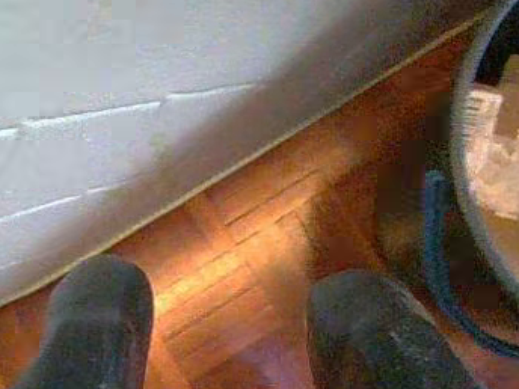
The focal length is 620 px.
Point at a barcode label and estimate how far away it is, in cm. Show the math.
Location: (483, 103)
Edge pixels: (476, 135), (486, 91)
Size in pixels = sqrt((486 - 476)^2 + (135 - 91)^2) = 45 px
Real size: about 3.5 cm
Depth = focal length * real size / size in pixels = 620 * 3.5 / 45 = 48.2 cm
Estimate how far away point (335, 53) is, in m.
0.478
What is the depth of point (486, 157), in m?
0.490
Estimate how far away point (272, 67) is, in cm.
42.2
